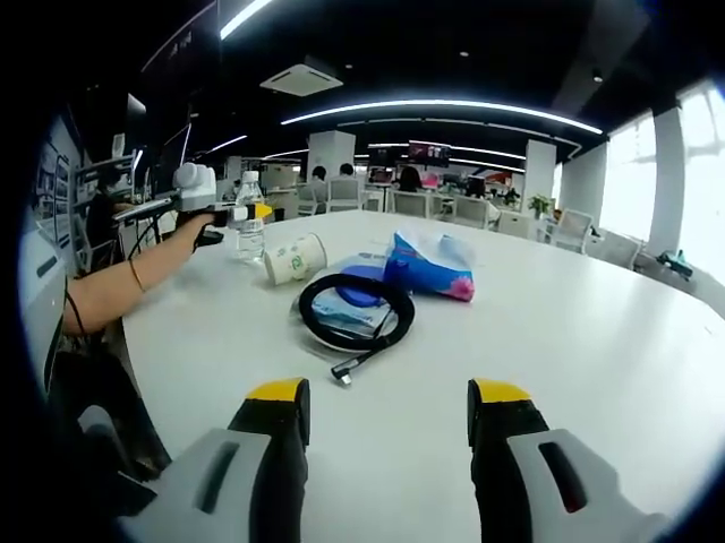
<question>Give me the range from the camera to the point at (x=479, y=319). In cm, please.</question>
<answer>29</answer>
<question>Which is farther away in this picture, the point at (x=248, y=338) or the point at (x=508, y=161)?</question>
<answer>point at (x=508, y=161)</answer>
<question>I need to know if the point at (x=449, y=100) is closer than 470 centimetres to the camera.</question>
<answer>yes</answer>
<question>How far does the point at (x=449, y=100) sit from the point at (x=248, y=338)? In cm, please.</question>
<answer>414</answer>
